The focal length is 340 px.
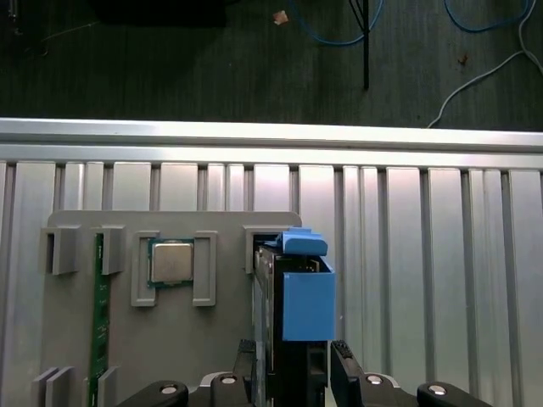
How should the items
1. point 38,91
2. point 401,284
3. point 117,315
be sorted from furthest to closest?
point 38,91, point 401,284, point 117,315

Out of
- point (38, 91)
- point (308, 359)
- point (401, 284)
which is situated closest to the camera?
point (308, 359)

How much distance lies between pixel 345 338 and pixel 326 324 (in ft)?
0.566

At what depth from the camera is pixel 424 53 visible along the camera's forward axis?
3.939ft

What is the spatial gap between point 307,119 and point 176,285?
0.955 meters

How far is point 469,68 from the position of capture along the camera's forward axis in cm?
121.0

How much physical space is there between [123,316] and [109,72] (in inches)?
42.06

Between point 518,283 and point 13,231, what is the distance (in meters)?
0.432

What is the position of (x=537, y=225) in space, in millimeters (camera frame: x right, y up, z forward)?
(243, -17, 303)

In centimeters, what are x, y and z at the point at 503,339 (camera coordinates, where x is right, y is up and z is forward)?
(20.3, -11.6, 29.1)

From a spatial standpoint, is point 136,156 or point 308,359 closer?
point 308,359

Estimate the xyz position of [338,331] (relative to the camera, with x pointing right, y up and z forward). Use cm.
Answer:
(5.6, -10.4, 28.1)

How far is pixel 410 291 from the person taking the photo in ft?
0.947

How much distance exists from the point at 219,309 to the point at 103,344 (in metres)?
0.089

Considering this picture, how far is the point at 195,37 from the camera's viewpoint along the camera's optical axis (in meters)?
1.123

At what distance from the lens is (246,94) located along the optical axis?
1119 millimetres

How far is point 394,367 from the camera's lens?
0.281 m

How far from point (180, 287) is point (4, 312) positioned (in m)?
0.138

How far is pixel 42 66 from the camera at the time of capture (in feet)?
3.550

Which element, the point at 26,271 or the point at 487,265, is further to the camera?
the point at 487,265

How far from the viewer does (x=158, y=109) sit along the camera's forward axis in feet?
3.577

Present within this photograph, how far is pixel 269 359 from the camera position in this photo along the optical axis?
0.423 ft

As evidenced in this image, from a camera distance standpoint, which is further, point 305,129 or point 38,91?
point 38,91
